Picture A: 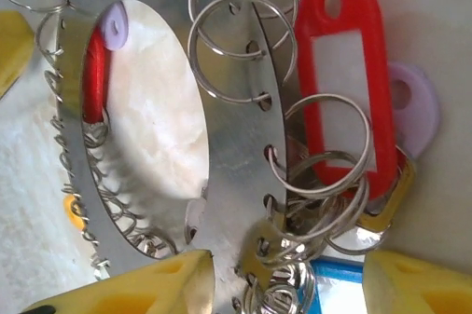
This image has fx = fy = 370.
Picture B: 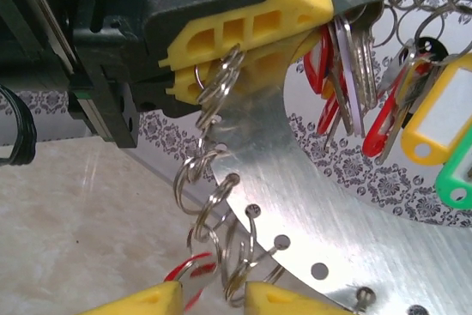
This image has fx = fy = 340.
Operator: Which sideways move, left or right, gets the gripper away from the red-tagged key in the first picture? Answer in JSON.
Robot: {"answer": "right"}
